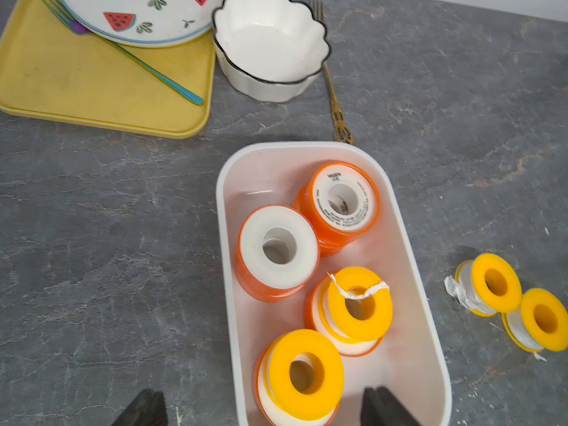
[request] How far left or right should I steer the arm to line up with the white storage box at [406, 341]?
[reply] right 5 inches
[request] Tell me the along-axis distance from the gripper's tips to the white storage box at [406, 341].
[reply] around 6 inches
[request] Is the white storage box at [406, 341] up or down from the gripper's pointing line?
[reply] down
